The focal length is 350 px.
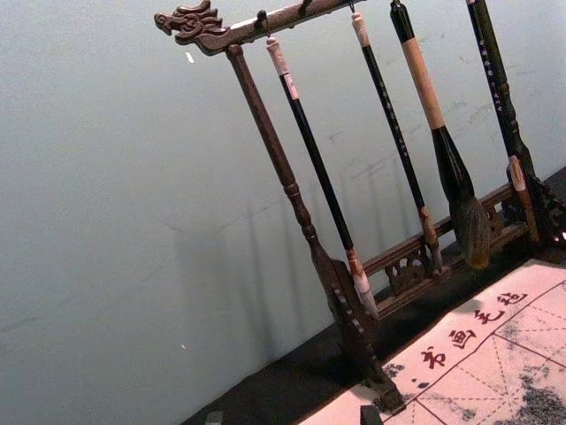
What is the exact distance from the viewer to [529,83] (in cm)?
48.9

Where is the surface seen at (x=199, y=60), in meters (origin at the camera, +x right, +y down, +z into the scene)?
(-0.079, -0.136, 0.322)

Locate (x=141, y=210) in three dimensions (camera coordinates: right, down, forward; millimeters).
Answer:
(-129, 3, 315)

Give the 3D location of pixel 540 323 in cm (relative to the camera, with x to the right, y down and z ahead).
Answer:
(18.0, 8.2, 24.2)

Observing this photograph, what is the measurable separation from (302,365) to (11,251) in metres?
0.268

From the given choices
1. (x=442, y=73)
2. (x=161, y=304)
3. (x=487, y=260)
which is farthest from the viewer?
(x=442, y=73)

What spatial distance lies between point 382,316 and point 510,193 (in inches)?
6.32

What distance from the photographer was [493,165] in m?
0.462

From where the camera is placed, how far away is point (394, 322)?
281 millimetres

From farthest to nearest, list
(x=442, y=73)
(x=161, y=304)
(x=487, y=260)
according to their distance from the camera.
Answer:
(x=442, y=73), (x=161, y=304), (x=487, y=260)

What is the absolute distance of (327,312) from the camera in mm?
370

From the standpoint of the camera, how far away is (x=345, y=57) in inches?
14.48

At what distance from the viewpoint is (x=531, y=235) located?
0.298 m

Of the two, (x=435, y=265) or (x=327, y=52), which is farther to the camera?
(x=327, y=52)

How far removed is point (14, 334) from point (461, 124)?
1.754ft

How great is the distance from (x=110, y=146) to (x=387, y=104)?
23.7cm

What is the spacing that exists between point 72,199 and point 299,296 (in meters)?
0.230

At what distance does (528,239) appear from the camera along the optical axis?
301 mm

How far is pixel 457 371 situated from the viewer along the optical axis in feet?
0.775

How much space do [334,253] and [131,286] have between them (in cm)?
20.2

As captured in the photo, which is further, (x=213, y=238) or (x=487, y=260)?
(x=213, y=238)

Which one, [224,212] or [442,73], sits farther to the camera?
[442,73]

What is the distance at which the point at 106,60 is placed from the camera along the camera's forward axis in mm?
300
